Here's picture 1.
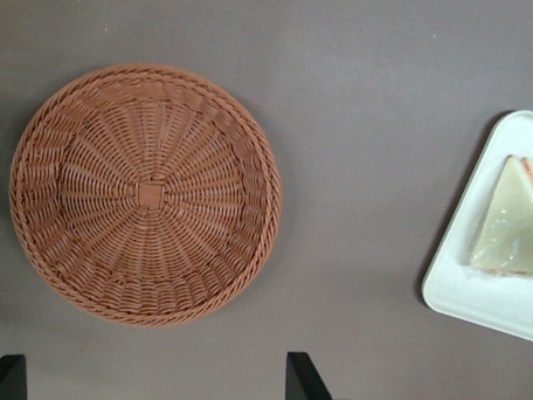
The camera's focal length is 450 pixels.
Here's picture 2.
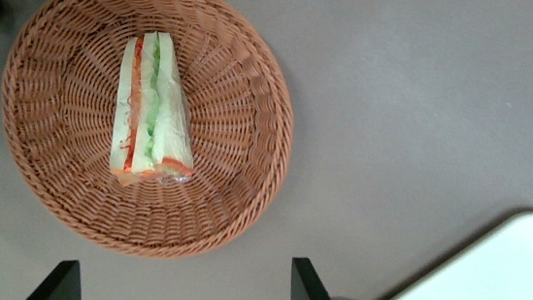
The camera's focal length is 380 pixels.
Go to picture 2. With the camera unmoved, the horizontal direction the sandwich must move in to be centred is right.
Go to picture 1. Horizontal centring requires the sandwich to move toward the left.
